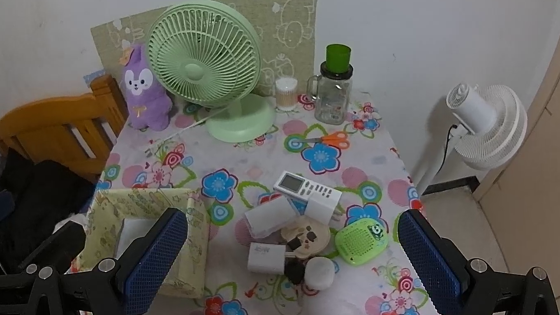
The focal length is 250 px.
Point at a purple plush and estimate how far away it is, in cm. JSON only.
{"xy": [143, 92], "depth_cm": 53.0}
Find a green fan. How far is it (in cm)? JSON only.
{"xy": [208, 67], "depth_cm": 38.3}
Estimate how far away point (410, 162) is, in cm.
100.1
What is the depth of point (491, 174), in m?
1.070
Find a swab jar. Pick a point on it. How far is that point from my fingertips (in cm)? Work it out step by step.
Where the fingertips would meet: pixel (294, 208), depth ≈ 12.9 cm
Swab jar: pixel (286, 92), depth ≈ 60.2 cm
Ahead = object depth − fingertip depth = 60.2 − 12.9 = 47.3 cm
Right of the fingertips ≈ -1.5 cm
Down from the fingertips ≈ -14.6 cm
Distance = √(ahead² + right² + down²) = √(47.3² + (-1.5)² + (-14.6)²) = 49.5 cm
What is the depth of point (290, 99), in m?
0.621
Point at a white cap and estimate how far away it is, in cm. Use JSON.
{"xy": [320, 272], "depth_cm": 34.3}
